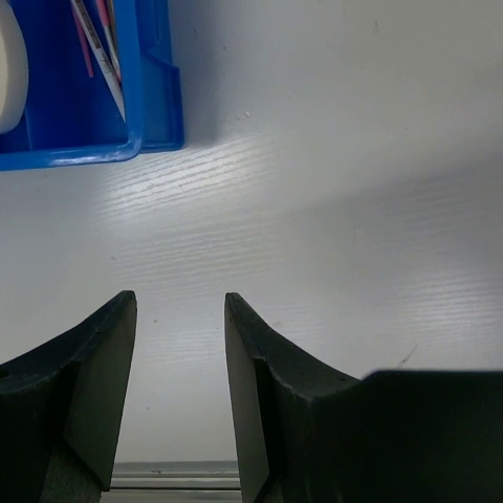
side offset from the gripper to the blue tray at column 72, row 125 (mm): left by 84
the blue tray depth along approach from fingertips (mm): 179
